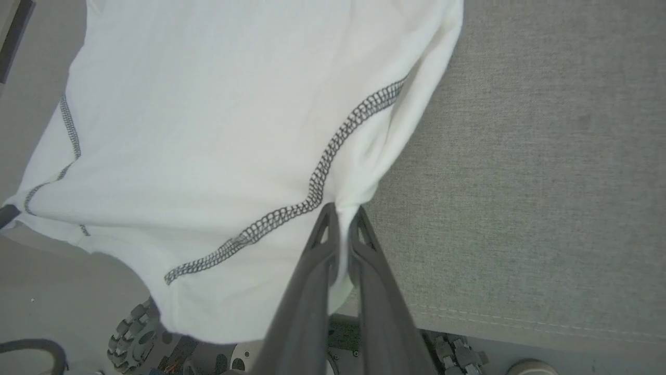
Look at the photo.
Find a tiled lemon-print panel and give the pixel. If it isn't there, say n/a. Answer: n/a
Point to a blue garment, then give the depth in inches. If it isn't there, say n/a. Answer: n/a
